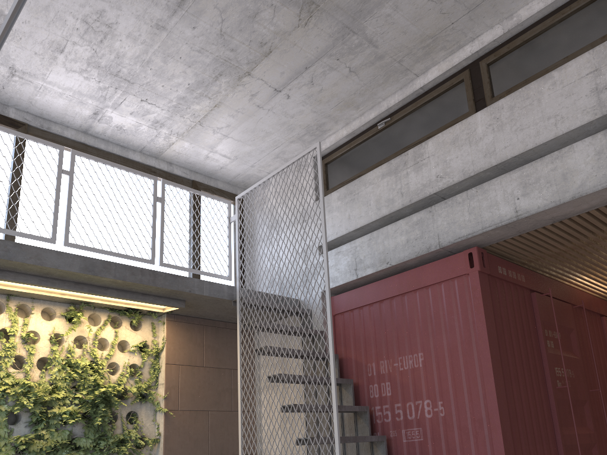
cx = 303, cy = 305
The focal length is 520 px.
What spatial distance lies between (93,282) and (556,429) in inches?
178

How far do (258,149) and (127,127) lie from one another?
1537 millimetres

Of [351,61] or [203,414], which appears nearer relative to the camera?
[351,61]

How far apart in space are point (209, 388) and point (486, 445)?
313 cm

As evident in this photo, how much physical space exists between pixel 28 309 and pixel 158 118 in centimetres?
246

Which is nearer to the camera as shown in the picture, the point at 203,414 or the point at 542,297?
the point at 542,297

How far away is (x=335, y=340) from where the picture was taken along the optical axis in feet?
19.0

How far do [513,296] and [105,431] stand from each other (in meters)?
4.25

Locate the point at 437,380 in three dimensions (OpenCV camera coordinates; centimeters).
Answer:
(122, 69, 476)

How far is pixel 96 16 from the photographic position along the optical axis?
4.38 m

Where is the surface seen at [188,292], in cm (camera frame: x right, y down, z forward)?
(-115, -13, 518)

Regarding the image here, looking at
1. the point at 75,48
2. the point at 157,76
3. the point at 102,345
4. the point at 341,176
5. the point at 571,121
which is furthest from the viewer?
the point at 341,176

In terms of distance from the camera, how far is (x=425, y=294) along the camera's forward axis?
16.4 feet

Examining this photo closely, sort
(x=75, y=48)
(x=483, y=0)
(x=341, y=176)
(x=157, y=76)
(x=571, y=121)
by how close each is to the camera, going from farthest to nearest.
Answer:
(x=341, y=176) → (x=157, y=76) → (x=75, y=48) → (x=483, y=0) → (x=571, y=121)

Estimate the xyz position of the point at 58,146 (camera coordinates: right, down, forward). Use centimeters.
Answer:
(-218, -142, 462)

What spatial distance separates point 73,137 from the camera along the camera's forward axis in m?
5.82

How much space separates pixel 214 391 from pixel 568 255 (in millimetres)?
4063

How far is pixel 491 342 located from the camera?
14.6 feet

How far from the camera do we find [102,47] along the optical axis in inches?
185

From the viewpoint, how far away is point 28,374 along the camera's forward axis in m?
4.95

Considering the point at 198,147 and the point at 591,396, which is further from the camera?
the point at 198,147

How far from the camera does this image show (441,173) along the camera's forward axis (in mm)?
4902

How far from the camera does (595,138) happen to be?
12.8 feet
